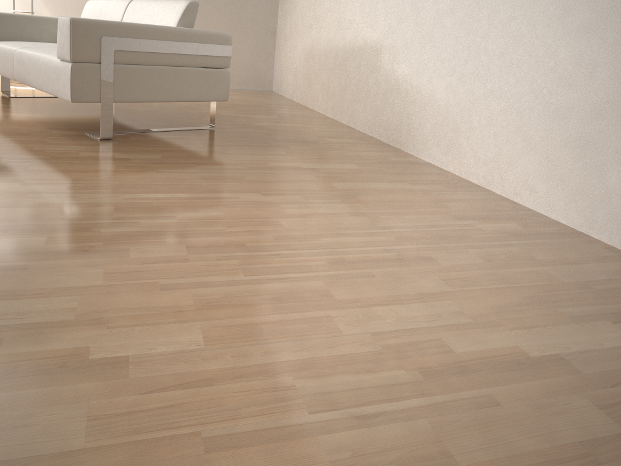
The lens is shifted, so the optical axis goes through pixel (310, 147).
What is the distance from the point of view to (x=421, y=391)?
899 mm

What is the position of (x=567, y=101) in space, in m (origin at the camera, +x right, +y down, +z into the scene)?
(0.93, -0.17, 1.92)

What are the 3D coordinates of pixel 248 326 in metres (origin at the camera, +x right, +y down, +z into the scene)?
(-0.12, 0.35, 1.05)

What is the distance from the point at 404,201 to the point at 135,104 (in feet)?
8.42

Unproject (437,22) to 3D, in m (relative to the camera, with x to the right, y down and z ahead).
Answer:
(0.66, -0.65, 2.75)

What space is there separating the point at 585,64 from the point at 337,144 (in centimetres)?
149

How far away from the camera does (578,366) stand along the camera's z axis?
102 cm

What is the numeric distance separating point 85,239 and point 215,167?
926 millimetres

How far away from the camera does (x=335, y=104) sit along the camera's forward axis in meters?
4.09

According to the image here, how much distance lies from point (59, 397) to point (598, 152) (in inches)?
67.5

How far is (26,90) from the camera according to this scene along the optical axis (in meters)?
4.17

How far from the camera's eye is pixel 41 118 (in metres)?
3.04

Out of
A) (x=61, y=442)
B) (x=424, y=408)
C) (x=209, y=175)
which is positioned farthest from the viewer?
(x=209, y=175)

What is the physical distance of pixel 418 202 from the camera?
2026 mm

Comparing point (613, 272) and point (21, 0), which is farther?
point (21, 0)

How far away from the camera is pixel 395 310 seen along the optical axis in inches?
46.0

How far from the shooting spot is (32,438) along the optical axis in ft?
2.37

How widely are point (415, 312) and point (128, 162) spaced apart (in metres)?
1.48

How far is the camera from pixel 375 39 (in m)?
3.45

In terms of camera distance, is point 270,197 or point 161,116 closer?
point 270,197

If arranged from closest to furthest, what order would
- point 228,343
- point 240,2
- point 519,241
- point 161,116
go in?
1. point 228,343
2. point 519,241
3. point 161,116
4. point 240,2

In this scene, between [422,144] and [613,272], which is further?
[422,144]

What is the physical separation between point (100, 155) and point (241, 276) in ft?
4.34
